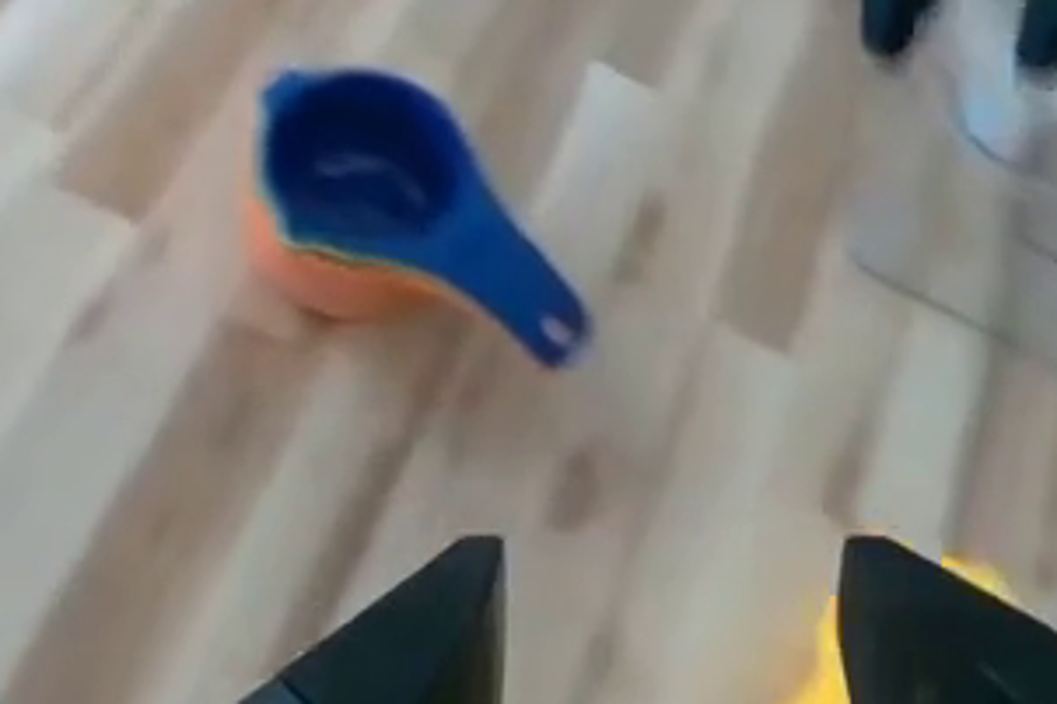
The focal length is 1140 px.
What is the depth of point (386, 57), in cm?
50.0
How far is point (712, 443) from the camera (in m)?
0.48
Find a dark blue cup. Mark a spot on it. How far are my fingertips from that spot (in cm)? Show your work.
Where the fingertips would meet: pixel (690, 593), depth ~ 11.0 cm
Dark blue cup: pixel (386, 190), depth ~ 43.9 cm
Forward = object depth - fingertip depth = 43.9 - 11.0 = 32.9 cm
Right of the fingertips ~ -8.7 cm
Down from the fingertips ~ -9.8 cm
Distance = sqrt(forward**2 + right**2 + down**2) = sqrt(32.9**2 + (-8.7)**2 + (-9.8)**2) = 35.4 cm
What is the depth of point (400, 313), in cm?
45.2
